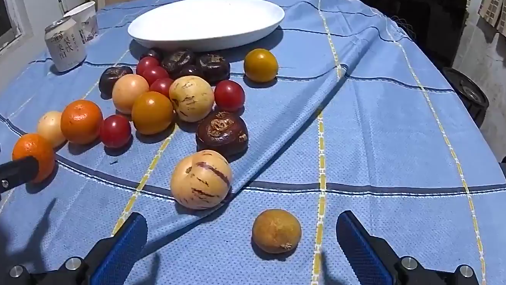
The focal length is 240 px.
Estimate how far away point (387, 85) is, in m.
0.251
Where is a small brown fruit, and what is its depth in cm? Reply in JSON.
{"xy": [276, 231], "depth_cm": 12.3}
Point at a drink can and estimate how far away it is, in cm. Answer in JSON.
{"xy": [63, 35], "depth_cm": 26.8}
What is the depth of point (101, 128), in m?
0.182
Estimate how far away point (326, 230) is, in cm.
14.4
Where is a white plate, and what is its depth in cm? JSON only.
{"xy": [220, 22], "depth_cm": 37.7}
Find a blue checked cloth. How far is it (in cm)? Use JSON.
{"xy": [346, 130], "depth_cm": 20.3}
